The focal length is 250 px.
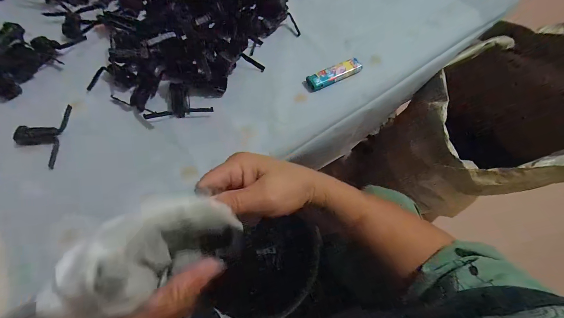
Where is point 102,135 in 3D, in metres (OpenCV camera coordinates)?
(-0.222, -0.029, 0.305)

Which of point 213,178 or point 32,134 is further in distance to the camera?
point 32,134

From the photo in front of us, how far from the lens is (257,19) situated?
0.36 meters

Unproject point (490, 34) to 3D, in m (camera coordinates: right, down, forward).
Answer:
(0.428, -0.254, 0.507)

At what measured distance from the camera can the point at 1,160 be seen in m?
0.29

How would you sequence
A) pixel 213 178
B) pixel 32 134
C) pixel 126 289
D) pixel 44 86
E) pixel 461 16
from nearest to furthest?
pixel 126 289 → pixel 213 178 → pixel 32 134 → pixel 44 86 → pixel 461 16

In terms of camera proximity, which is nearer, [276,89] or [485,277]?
[485,277]

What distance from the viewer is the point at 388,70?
1.170 feet

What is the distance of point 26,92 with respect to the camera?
329 mm

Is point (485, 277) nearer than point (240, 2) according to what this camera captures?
Yes

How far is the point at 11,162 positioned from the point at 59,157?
52 mm

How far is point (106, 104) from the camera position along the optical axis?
32.1 centimetres

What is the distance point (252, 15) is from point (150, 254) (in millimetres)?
345

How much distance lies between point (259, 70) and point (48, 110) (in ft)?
0.90

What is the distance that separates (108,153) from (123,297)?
0.760ft

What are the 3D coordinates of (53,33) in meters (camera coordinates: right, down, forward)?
(-0.331, -0.181, 0.358)

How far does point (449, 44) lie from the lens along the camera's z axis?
1.259 feet

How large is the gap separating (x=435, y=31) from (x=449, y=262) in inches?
13.42

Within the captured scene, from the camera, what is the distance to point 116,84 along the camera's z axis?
1.083 ft

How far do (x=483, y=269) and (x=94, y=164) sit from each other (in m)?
0.42

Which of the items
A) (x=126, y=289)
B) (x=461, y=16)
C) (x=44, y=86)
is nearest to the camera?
(x=126, y=289)

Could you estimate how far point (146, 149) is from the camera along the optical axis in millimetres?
297

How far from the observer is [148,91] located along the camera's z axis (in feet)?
1.08
